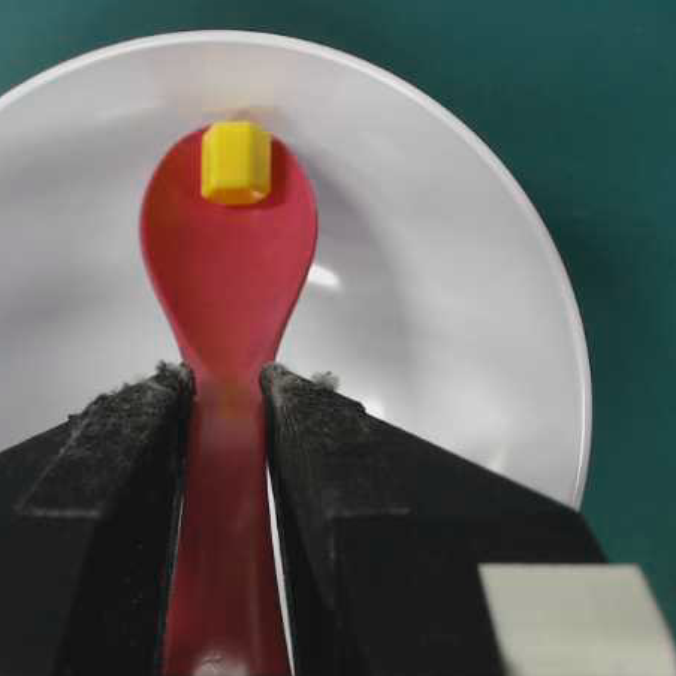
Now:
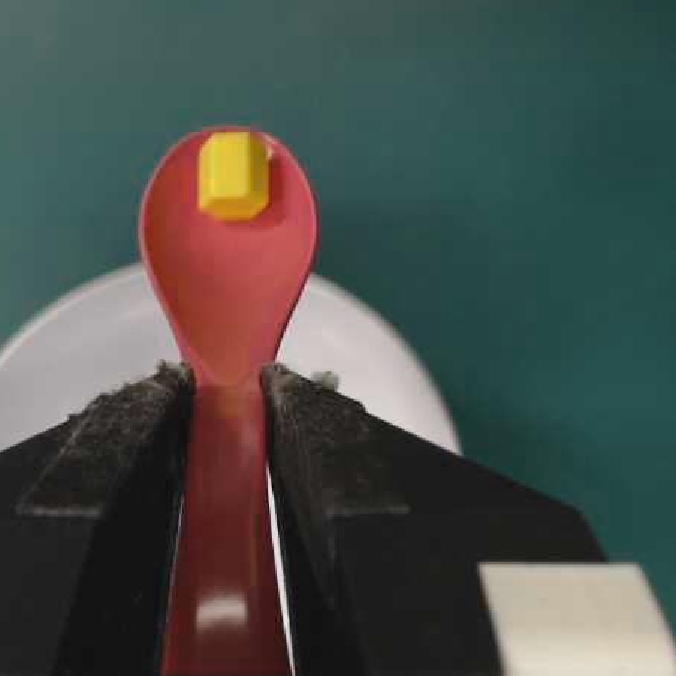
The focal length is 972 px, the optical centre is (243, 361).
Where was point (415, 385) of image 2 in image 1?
[509, 232]
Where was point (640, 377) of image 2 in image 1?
out of view
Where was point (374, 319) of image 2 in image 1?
[451, 134]
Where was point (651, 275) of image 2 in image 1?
out of view
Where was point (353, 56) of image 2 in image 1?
out of view
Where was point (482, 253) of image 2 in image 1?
[596, 16]
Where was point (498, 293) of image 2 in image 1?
[617, 75]
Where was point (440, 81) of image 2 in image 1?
out of view
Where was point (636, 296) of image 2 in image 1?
out of view
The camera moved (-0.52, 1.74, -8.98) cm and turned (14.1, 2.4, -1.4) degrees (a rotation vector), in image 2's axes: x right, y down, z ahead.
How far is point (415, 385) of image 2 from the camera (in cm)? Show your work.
Match in image 1: (509, 232)
Lens distortion: small
With the camera's turn undone = (509, 232) rotated by (-14.1, -2.4, 1.4) degrees = (465, 479)
Disparity in y = 479 - 385 = 94 px
Pixels from centre = 479 - 361 = 118 px
Depth = (focal length × move down - pixels from centre × move ahead) / disparity = (972 × 1.74 - 118 × (-8.98)) / 94 = (1691.28 - (-1059.64)) / 94 = 2750.92 / 94 = 29.3 cm
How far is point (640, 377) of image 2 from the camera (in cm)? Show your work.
Match in image 1: out of view, so can't triangulate
Estimated depth ≈ 35.9 cm
